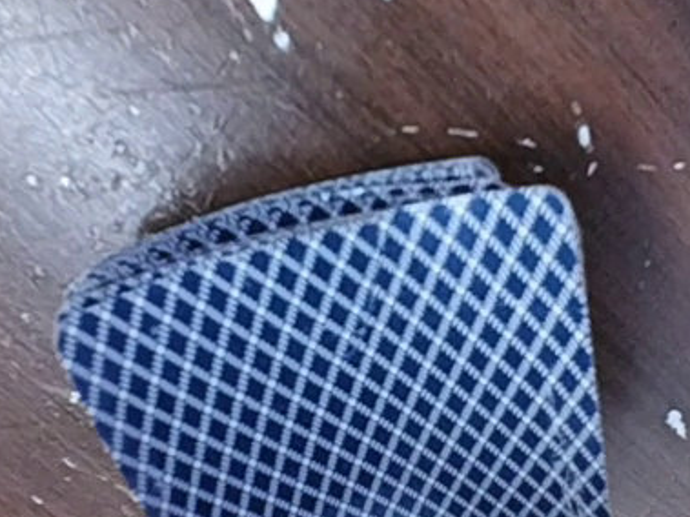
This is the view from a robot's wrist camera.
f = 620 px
Input: Does point (39, 75) sit beyond the 5 centimetres mark from the camera? Return a boolean.
Output: true
Input: Does point (210, 450) sit beyond the 3.4 centimetres mark from the camera? Return a boolean.
Output: true
Input: Does point (608, 437) sit beyond the 17 centimetres mark from the camera? Return a boolean.
Output: false
